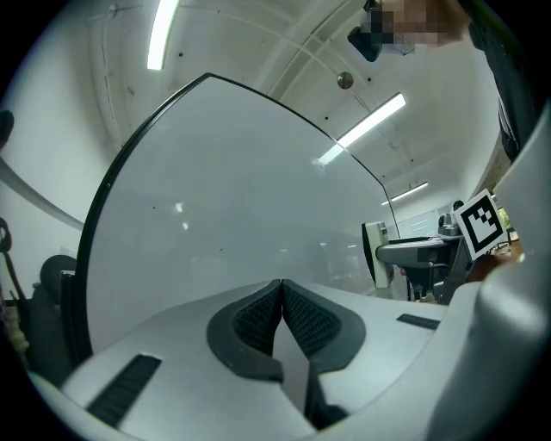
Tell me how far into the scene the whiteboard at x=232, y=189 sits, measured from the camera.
7.4 inches
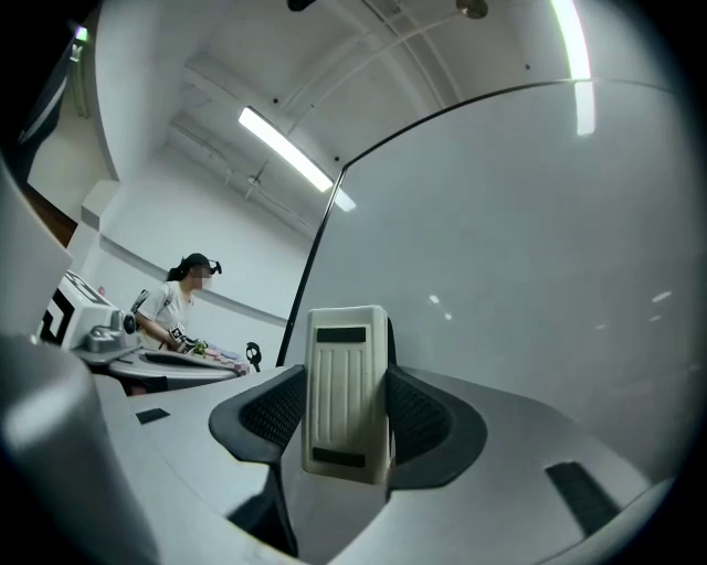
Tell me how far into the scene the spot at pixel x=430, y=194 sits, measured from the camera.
7.3 inches
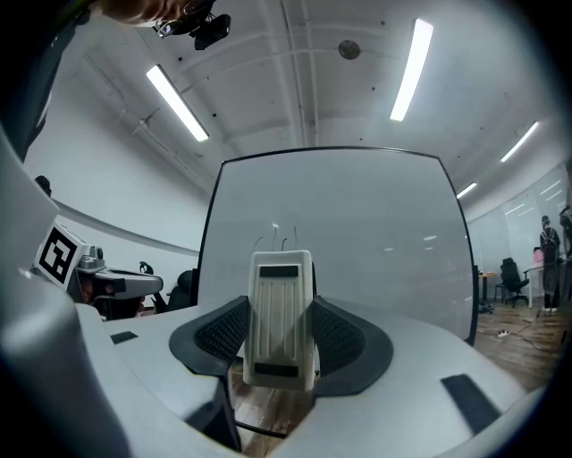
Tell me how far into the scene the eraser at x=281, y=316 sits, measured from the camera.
3.5 inches
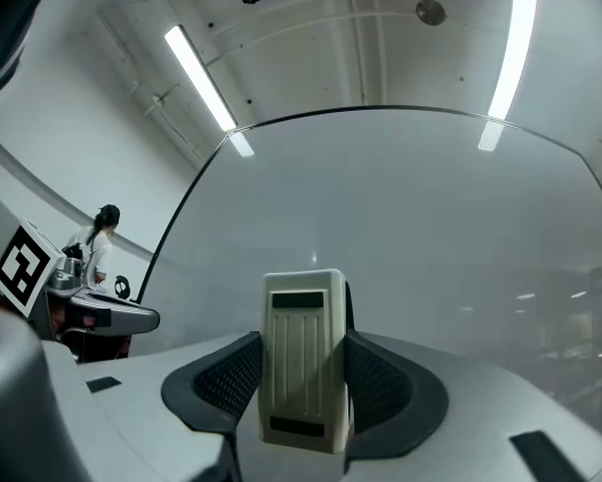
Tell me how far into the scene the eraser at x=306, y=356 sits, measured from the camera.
3.4 inches
